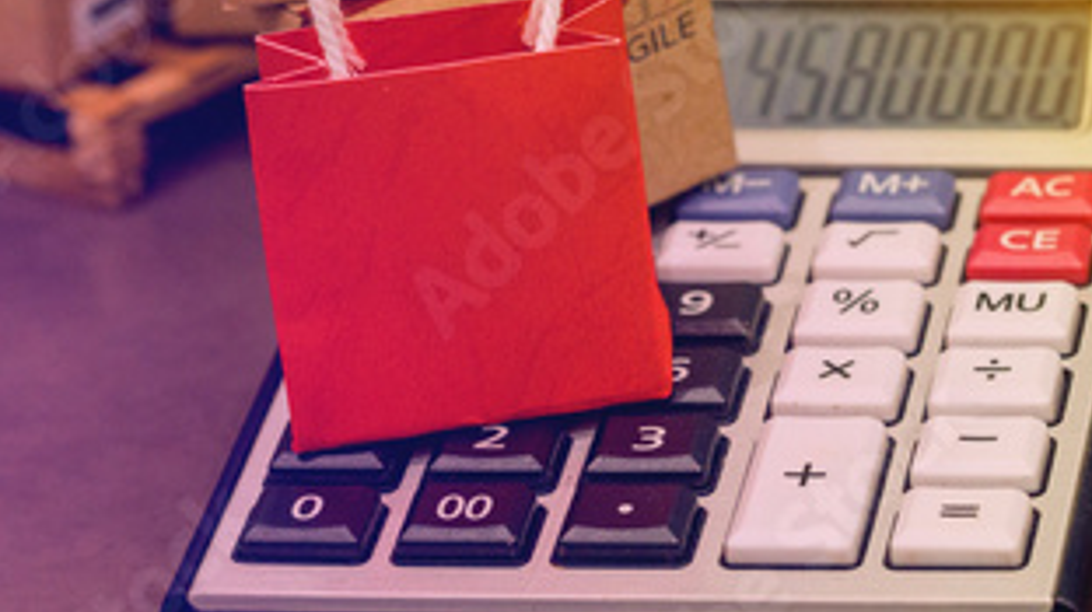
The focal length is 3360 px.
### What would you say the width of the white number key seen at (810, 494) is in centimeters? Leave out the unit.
2.0

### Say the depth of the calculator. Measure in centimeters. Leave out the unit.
54.1

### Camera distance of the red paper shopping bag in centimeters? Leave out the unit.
51.7

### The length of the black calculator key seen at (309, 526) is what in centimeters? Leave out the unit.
2.2

